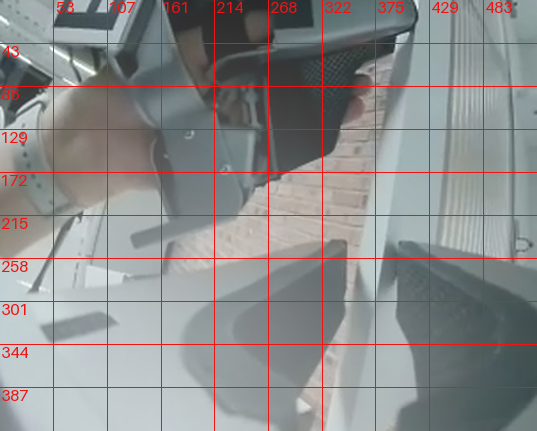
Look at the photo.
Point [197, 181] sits 13.1 cm from the camera.
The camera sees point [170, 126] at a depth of 12.2 cm.
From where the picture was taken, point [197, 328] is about 6.7 cm away.
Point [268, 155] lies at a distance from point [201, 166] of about 5.0 cm.
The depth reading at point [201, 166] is 12.8 cm.
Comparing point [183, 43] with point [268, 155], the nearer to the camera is point [183, 43].
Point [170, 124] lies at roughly 12.1 cm from the camera.
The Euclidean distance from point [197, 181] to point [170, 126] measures 2.7 cm.
